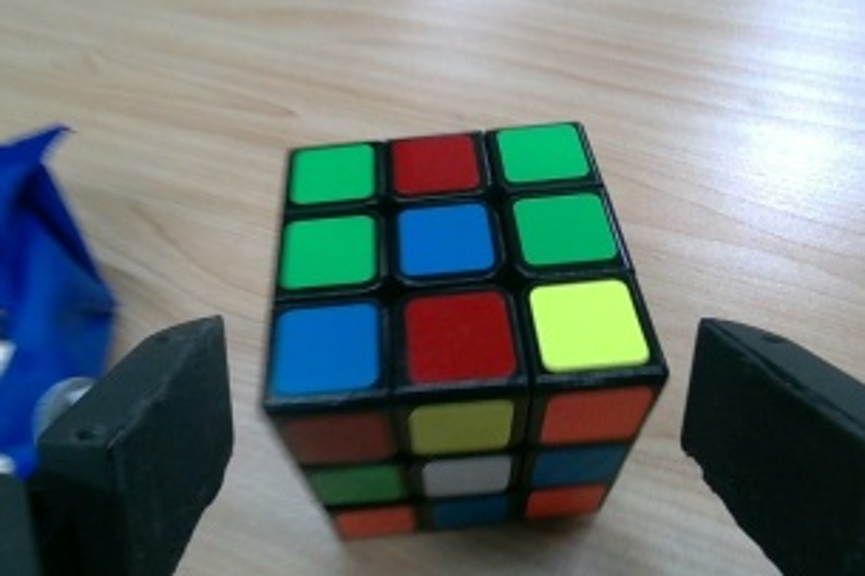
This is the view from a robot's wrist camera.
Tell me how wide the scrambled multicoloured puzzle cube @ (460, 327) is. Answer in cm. I'd put it at 4.6 cm.
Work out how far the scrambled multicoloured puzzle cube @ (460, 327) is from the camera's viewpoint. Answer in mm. The depth is 75 mm.
